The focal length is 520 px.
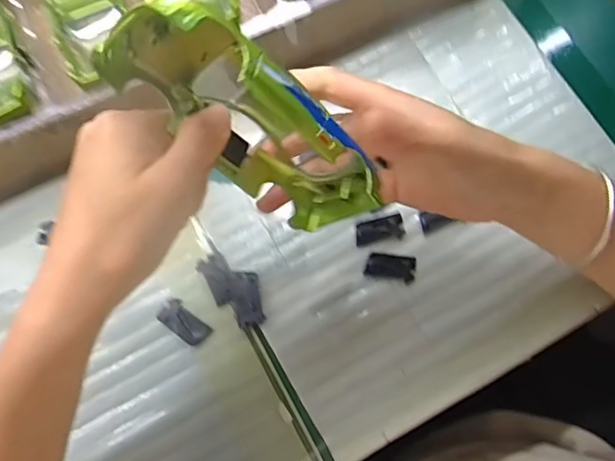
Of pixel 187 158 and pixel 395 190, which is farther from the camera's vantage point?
pixel 395 190

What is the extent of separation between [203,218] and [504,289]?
0.208 m

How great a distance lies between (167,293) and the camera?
1.146 ft

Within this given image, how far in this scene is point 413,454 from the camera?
0.440 m

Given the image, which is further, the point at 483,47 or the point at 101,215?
the point at 483,47

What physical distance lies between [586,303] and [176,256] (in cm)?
27.4

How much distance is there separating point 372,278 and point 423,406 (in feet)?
0.285

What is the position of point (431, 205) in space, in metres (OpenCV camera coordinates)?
(0.069, -0.014, 0.291)

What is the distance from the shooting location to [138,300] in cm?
34.9

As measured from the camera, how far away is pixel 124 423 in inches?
13.02

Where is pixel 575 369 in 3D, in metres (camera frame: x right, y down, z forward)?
(0.260, 0.135, 0.498)

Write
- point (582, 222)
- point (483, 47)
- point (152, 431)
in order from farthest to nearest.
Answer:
point (483, 47) → point (152, 431) → point (582, 222)

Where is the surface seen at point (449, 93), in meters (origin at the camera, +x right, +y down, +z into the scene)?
(0.103, -0.099, 0.380)

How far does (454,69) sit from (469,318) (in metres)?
0.181

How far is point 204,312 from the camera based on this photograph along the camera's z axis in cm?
34.7

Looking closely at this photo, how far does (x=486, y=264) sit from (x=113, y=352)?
25.0 cm

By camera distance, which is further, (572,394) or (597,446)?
(572,394)

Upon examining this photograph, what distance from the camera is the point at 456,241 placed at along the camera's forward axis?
348 millimetres

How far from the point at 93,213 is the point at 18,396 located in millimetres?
79

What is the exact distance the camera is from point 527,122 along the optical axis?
1.204 ft

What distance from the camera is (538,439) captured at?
417mm

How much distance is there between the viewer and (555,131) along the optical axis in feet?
1.197

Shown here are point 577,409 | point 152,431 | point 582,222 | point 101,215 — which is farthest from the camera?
point 577,409
